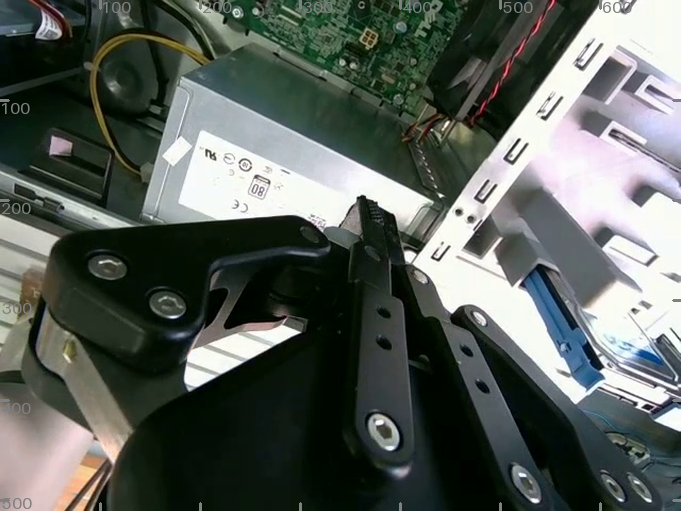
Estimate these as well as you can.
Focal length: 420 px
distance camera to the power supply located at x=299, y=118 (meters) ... 0.214
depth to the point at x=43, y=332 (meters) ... 0.078
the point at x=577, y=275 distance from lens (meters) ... 0.283
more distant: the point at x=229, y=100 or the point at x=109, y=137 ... point at x=109, y=137
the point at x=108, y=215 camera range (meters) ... 0.213
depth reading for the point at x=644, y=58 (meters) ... 0.304
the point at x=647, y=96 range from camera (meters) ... 0.301
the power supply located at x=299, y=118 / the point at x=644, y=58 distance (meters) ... 0.269
